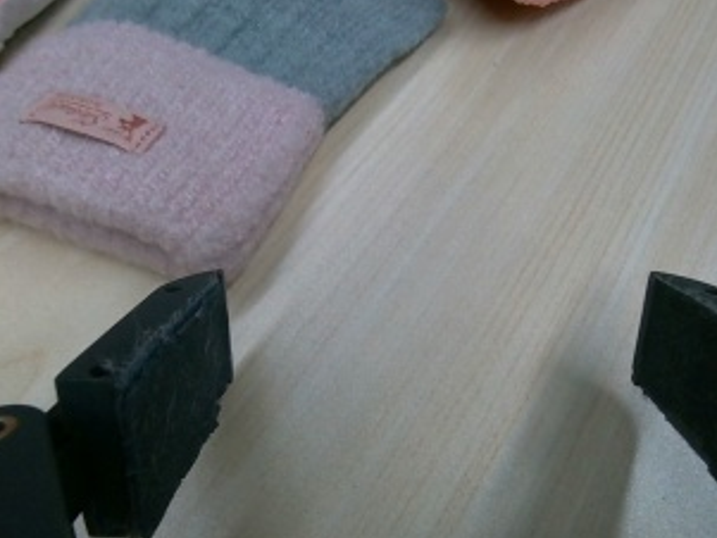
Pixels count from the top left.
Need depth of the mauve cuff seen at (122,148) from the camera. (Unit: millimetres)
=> 113mm
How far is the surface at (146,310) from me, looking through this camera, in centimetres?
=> 7.5cm
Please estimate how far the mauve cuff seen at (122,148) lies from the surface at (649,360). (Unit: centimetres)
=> 11.2cm
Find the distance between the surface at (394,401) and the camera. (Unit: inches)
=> 4.1in
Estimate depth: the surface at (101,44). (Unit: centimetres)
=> 13.0cm
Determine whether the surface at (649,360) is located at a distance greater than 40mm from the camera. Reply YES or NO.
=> YES
